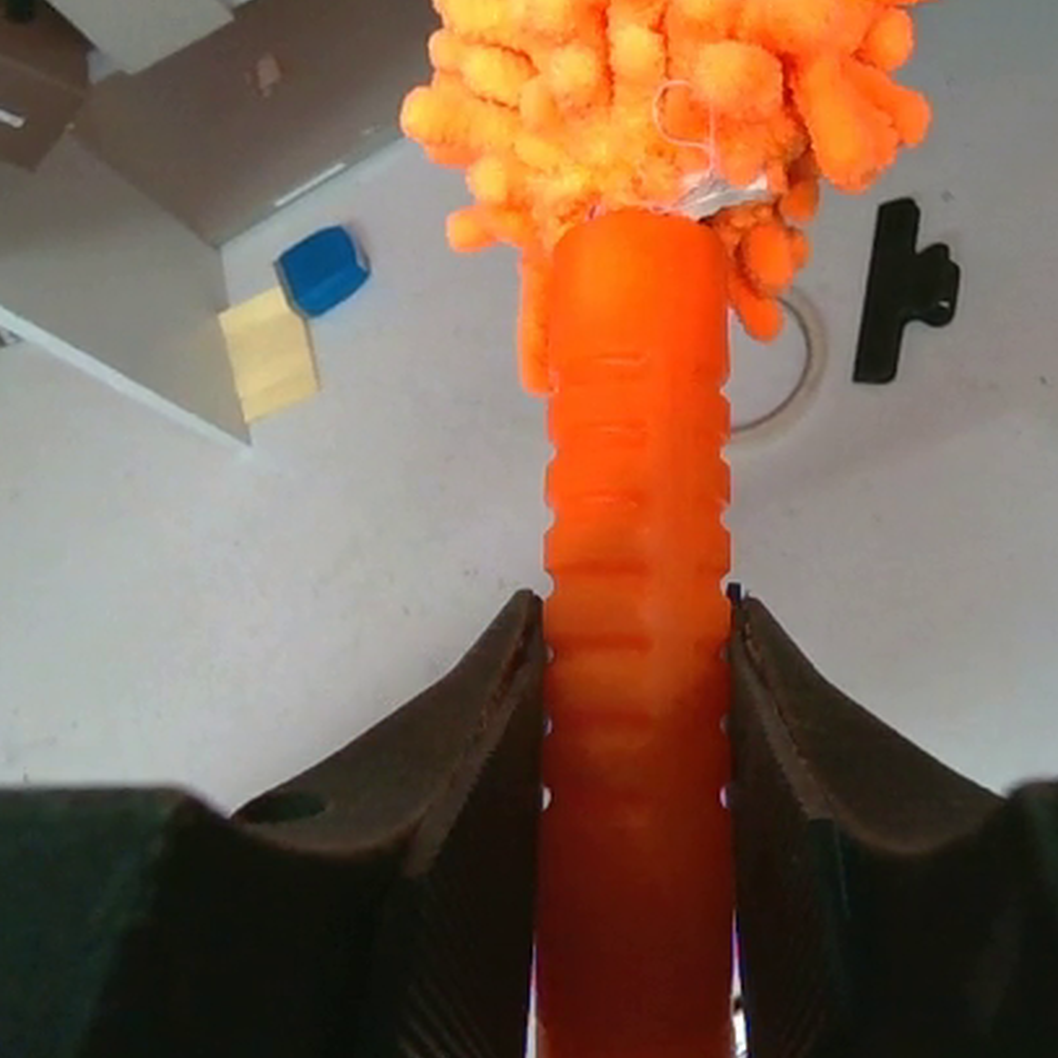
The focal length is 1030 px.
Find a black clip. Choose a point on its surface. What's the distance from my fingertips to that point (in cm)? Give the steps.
Where the fingertips would meet: at (635, 618), depth ~ 14.9 cm
Black clip: at (900, 287), depth ~ 49.6 cm
Ahead = object depth - fingertip depth = 49.6 - 14.9 = 34.7 cm
Right of the fingertips ~ 12.5 cm
Down from the fingertips ~ -11.9 cm
Total distance = sqrt(ahead**2 + right**2 + down**2) = sqrt(34.7**2 + 12.5**2 + (-11.9)**2) = 38.8 cm
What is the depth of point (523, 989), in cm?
10.6
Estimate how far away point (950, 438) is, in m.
0.474
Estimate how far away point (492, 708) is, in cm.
10.0
